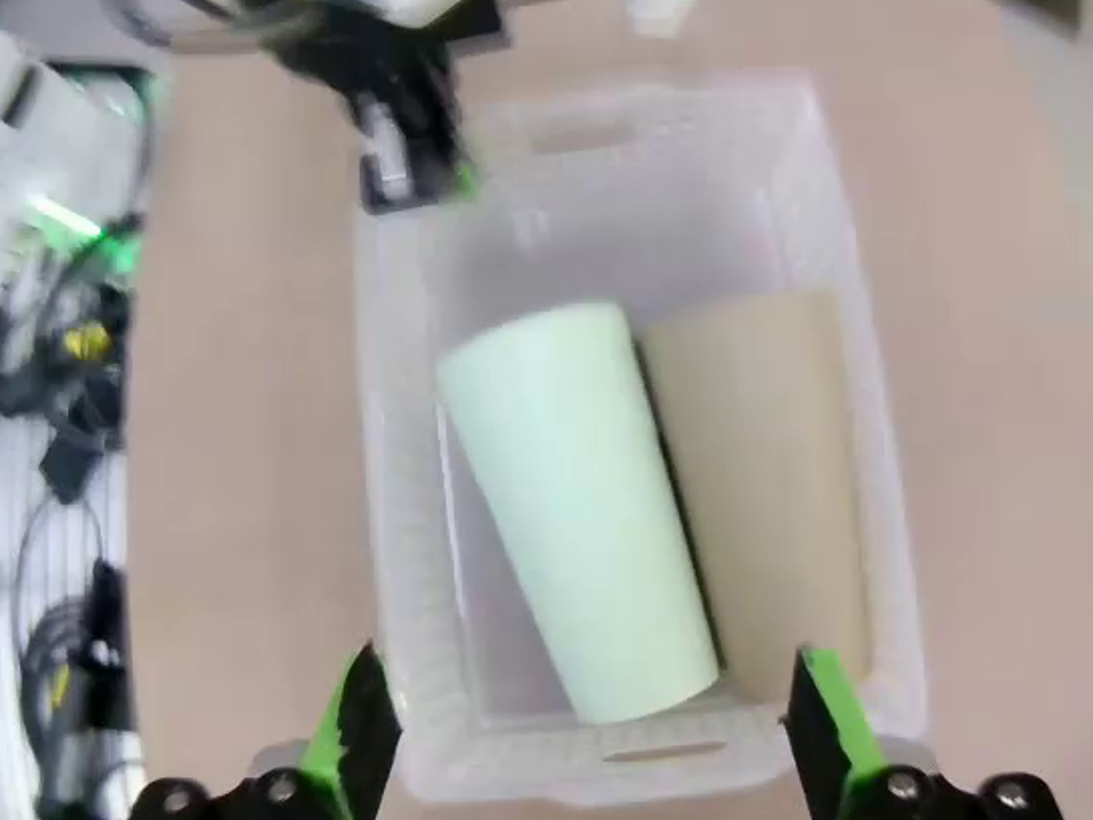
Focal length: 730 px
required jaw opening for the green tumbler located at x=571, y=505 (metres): 0.07
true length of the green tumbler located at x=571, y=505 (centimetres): 15
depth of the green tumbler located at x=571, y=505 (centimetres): 26
